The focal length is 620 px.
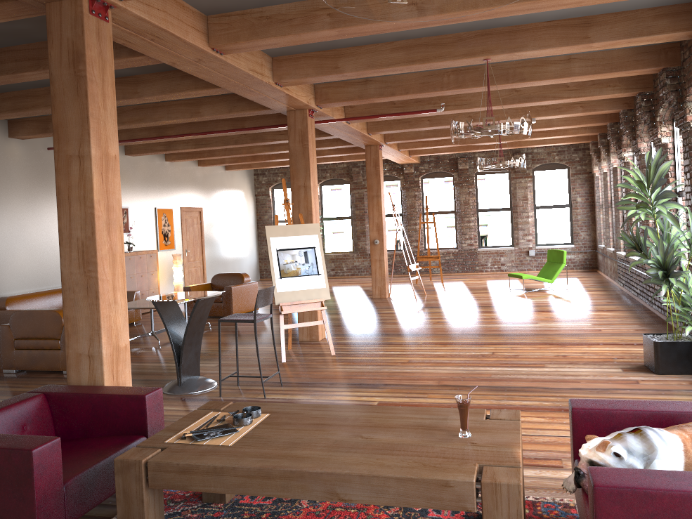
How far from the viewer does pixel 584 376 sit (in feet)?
19.3

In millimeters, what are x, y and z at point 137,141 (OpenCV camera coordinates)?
(-3306, -1870, 9772)

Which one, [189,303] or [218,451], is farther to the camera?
[189,303]

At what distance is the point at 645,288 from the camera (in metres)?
9.87

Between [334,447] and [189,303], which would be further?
[189,303]

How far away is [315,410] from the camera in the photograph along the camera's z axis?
337 cm

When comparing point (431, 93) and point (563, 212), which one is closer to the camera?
point (431, 93)

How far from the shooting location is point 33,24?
5255mm

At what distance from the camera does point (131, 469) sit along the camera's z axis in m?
2.79

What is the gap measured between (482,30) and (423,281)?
9985 mm

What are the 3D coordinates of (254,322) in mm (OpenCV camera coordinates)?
(-829, 565, 5674)

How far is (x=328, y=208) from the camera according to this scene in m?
18.0

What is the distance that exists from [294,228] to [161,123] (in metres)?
2.94

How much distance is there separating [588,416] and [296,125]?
6.03 meters

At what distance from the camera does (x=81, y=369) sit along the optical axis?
160 inches

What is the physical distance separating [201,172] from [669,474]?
14130 millimetres

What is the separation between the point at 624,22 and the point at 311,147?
13.2 feet

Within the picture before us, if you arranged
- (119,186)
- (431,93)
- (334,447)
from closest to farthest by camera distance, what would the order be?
(334,447), (119,186), (431,93)

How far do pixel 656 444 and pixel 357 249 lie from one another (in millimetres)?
15155

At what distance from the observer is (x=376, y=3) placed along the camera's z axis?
2.35 m

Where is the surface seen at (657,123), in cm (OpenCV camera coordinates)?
(416, -181, 826)

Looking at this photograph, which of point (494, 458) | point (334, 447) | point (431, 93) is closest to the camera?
point (494, 458)

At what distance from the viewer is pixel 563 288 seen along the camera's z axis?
12.6m
